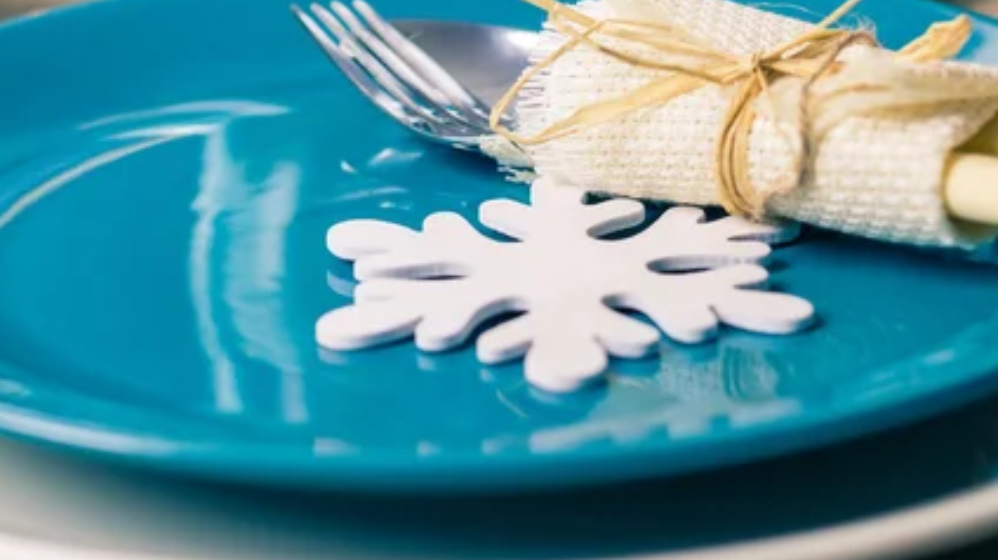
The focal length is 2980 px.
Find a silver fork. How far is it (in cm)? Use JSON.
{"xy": [396, 74], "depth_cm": 62.5}
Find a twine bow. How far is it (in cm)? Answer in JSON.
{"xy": [721, 71], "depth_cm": 56.0}
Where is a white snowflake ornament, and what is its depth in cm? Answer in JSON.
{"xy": [559, 283], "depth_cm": 52.6}
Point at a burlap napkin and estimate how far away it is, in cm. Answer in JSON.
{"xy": [792, 135], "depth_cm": 54.3}
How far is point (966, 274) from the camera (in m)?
0.534
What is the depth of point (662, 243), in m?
0.541
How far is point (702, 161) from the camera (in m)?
0.557
